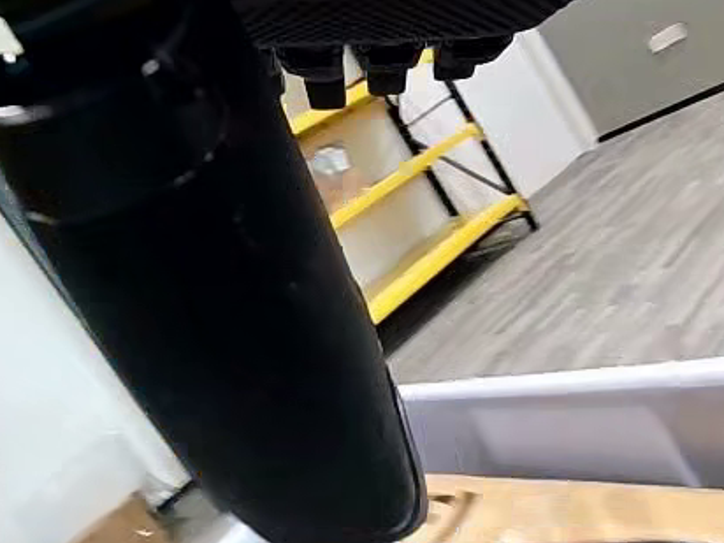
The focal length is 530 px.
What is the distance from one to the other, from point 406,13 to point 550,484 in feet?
0.876

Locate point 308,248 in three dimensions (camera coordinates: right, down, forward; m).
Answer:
(-0.006, -0.003, 0.057)

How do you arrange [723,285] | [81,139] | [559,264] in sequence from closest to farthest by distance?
[81,139] < [723,285] < [559,264]

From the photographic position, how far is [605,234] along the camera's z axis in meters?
1.810

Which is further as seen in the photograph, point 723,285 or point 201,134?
point 723,285

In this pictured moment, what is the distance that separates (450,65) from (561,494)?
22.6cm

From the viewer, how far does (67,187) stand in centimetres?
4.7

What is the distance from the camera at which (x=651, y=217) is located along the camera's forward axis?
1702 millimetres

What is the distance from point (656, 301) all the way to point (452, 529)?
1.145 metres

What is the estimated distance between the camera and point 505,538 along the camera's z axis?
26.3cm

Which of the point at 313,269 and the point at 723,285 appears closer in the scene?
the point at 313,269

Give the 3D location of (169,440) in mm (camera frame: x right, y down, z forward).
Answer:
(-23, 20, 63)

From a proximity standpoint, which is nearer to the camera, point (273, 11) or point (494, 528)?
point (273, 11)

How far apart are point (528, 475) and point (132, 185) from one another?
29.9 cm

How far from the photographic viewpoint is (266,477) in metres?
0.064

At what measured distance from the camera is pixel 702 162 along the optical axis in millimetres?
1886

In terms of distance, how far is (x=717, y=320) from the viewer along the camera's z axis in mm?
1053

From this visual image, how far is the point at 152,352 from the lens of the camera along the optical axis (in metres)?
0.055

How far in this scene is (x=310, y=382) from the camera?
6.0 centimetres

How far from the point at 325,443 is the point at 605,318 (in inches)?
54.16

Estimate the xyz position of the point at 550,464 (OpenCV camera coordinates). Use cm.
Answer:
(9.6, 9.7, 28.3)

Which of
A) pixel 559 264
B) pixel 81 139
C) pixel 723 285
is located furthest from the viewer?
pixel 559 264

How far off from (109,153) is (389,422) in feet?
0.153
